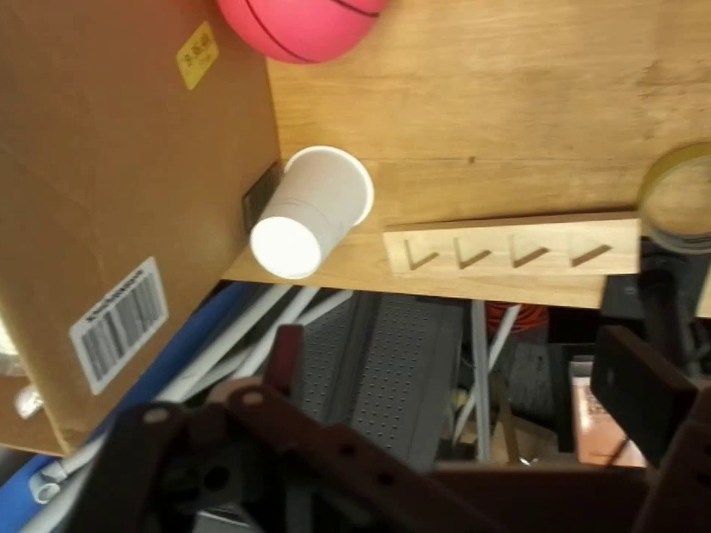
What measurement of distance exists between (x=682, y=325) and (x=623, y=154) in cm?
13.9

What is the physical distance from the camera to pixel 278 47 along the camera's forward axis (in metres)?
0.370

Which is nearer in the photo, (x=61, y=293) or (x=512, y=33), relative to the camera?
(x=61, y=293)

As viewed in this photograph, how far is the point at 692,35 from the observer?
37.2 centimetres

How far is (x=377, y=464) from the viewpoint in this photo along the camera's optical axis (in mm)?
88

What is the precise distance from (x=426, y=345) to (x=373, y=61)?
1013 mm

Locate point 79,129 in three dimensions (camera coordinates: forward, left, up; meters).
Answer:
(0.281, 0.143, 0.071)

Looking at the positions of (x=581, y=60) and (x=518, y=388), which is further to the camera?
(x=518, y=388)

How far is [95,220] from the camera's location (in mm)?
301

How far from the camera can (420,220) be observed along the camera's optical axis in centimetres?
52.0

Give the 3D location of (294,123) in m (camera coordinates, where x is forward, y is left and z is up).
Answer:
(0.500, 0.056, 0.132)

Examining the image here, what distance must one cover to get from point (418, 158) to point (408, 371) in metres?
0.916

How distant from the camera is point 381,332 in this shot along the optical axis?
4.604 feet

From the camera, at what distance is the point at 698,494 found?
8.2 centimetres

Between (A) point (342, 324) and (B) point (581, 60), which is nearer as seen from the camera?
(B) point (581, 60)

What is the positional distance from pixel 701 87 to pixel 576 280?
18.4 centimetres

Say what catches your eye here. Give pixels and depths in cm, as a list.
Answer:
- ball (305, 26): 35.0 cm

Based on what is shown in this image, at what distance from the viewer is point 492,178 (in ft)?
1.554
